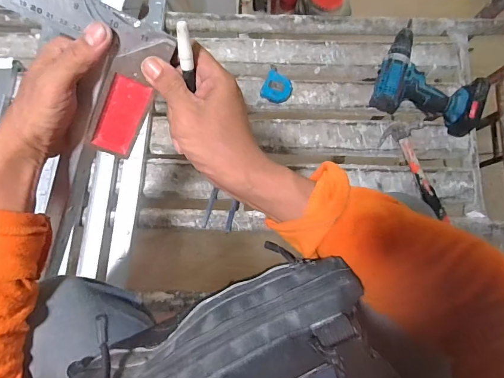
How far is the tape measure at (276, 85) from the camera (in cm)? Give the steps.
Opposite edges: (284, 75), (269, 102)
True span ≈ 6.6 cm
Span in the image = sqrt((284 - 269)^2 + (102 - 75)^2) = 31 px
Focal length ≈ 350 px
Distance = focal length * true span / span in the image = 350 * 6.6 / 31 = 74.5 cm
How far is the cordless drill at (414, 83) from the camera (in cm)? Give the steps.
Opposite edges: (381, 62), (487, 97)
True span ≈ 23.5 cm
Span in the image = sqrt((487 - 381)^2 + (97 - 62)^2) = 112 px
Distance = focal length * true span / span in the image = 350 * 23.5 / 112 = 73.4 cm
